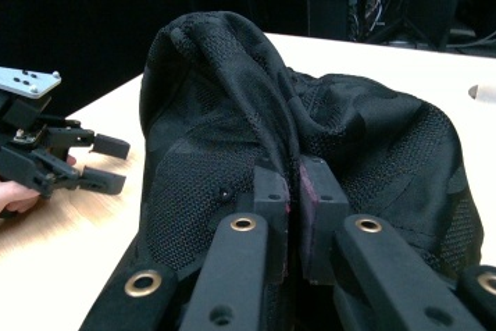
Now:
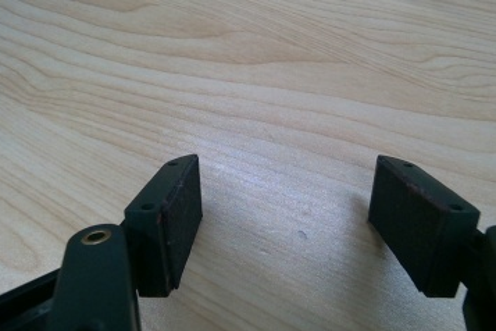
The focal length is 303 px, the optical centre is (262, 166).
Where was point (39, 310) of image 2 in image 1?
on the gripper
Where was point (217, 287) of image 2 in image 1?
out of view
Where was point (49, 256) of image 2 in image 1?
out of view
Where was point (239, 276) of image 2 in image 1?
out of view
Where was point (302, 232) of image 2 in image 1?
out of view
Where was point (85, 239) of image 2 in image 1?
on the gripper
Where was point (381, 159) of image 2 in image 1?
on the gripper
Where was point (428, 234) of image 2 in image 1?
on the gripper
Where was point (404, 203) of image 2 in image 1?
on the gripper
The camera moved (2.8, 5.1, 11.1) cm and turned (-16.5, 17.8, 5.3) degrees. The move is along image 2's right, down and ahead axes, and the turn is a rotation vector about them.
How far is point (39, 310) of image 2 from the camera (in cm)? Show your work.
Same point in image 1: it moves with the camera, so can't triangulate
Estimated depth ~ 6.0 cm
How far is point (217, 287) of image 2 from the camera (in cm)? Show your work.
Same point in image 1: out of view, so can't triangulate
Estimated depth ~ 9.6 cm
